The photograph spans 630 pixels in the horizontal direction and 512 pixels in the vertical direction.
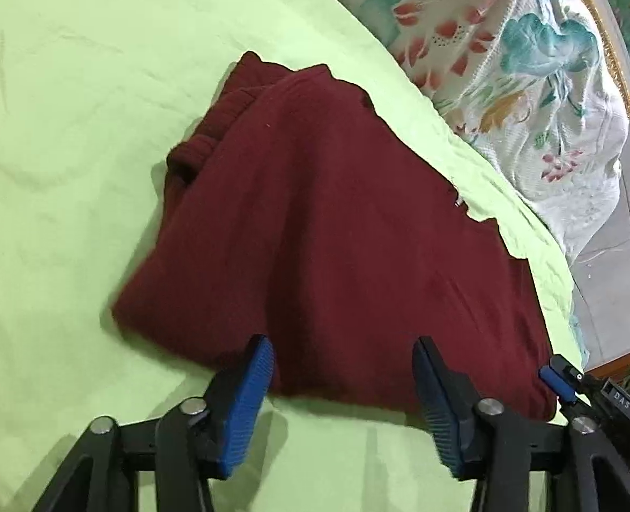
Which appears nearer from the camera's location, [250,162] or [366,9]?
[250,162]

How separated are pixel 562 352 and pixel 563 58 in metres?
0.633

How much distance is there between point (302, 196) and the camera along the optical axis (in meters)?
0.187

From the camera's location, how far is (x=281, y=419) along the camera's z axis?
161mm

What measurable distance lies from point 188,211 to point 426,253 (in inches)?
7.37

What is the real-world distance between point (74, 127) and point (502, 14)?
580mm

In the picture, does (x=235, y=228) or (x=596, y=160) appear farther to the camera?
(x=596, y=160)

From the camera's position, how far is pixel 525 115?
532 mm

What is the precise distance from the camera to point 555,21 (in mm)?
386

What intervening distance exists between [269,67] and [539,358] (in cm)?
42.9

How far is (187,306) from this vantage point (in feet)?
0.454

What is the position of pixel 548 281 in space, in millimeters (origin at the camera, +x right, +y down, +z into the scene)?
(555, 62, 649)

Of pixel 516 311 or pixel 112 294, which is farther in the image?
pixel 516 311

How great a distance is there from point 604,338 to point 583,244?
127.1 centimetres

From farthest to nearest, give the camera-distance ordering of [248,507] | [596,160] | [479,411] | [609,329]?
[609,329] > [596,160] > [248,507] > [479,411]

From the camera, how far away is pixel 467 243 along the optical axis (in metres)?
0.323

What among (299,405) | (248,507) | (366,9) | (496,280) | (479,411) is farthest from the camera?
(366,9)

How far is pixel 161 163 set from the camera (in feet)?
0.556

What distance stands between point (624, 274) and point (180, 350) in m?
2.131

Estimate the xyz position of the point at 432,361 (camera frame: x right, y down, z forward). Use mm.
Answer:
(37, 34, 97)

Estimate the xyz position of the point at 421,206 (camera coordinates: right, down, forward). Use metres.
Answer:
(0.093, -0.043, 0.278)

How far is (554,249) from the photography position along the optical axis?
0.742 meters

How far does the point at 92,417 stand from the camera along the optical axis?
0.100 meters
